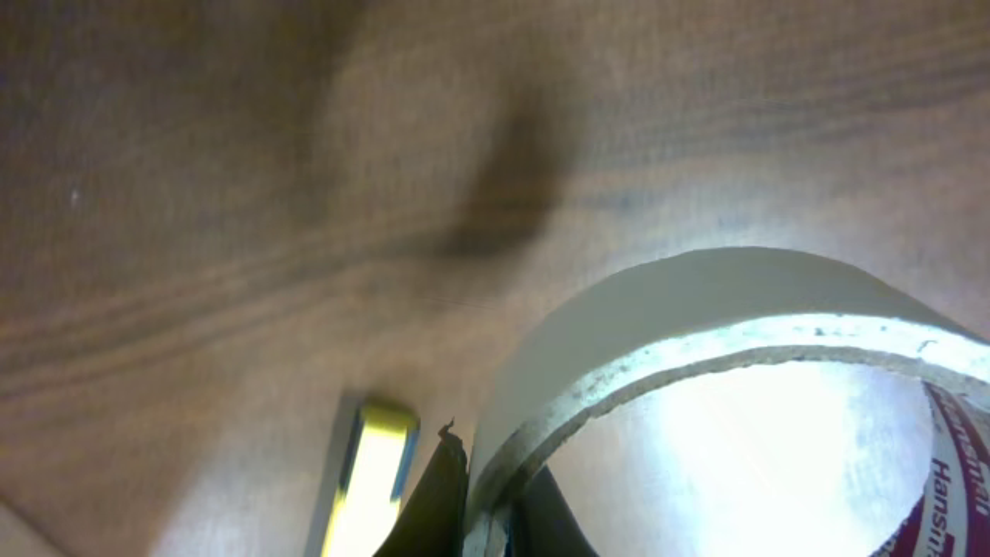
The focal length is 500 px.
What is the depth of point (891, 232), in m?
0.173
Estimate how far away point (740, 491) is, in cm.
20.6
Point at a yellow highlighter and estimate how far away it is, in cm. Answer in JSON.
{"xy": [387, 426], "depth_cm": 17.9}
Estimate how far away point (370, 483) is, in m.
0.184
